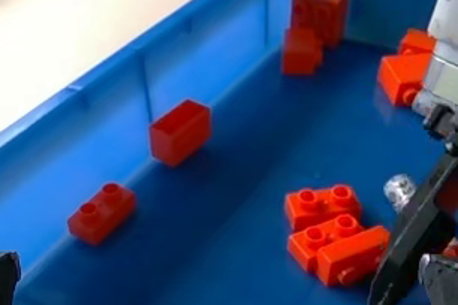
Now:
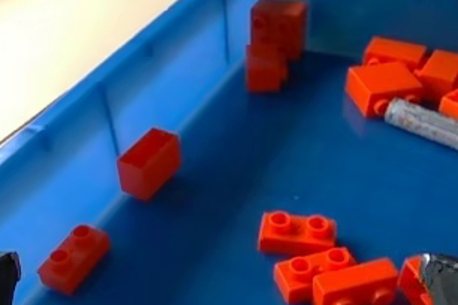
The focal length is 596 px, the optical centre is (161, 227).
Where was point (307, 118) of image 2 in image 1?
[337, 102]
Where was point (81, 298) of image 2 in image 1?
[105, 249]
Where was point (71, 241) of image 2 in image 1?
[100, 196]
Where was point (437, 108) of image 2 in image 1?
out of view
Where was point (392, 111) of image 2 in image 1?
[420, 101]
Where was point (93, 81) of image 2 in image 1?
[133, 49]
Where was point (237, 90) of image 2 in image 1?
[272, 71]
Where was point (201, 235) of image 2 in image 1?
[222, 201]
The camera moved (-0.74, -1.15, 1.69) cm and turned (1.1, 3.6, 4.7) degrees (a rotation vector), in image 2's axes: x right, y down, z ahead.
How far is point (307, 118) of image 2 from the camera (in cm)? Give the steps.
Same point in image 1: (337, 102)
Lens distortion: small
With the camera's turn undone = (337, 102) rotated by (-1.1, -3.6, -4.7) degrees = (286, 104)
Disparity in x = 286 - 307 = -21 px
Pixels from centre = 286 - 161 = 125 px
Depth = (focal length * move right - pixels from centre * move ahead) / disparity = (596 * (-0.74) - 125 * 1.69) / (-21) = (-441.04 - 211.25) / (-21) = -652.29 / (-21) = 31.1 cm
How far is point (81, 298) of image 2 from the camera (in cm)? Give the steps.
Same point in image 1: (105, 249)
Lens distortion: small
With the camera's turn undone = (105, 249) rotated by (-1.1, -3.6, -4.7) degrees = (69, 267)
Disparity in y = 267 - 298 = -31 px
Pixels from centre = 267 - 227 = 40 px
Depth = (focal length * move down - pixels from centre * move ahead) / disparity = (596 * (-1.15) - 40 * 1.69) / (-31) = (-685.4 - 67.6) / (-31) = -753 / (-31) = 24.3 cm
